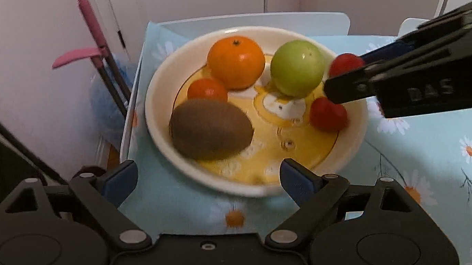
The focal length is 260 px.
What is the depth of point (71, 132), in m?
0.844
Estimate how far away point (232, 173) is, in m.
0.196
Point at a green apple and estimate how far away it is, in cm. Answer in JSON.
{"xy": [298, 66], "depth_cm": 21.3}
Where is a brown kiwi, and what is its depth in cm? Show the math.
Pixel: (207, 130)
Edge pixels: (169, 127), (253, 131)
Size in the image = sqrt((253 - 169)**2 + (131 - 127)**2) = 84 px
Real size ~ 6.5 cm
Distance from the camera = focal length * real size / size in the image = 260 * 6.5 / 84 = 20.1 cm
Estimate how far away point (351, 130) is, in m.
0.188
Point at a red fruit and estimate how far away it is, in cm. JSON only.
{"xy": [327, 116], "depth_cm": 20.1}
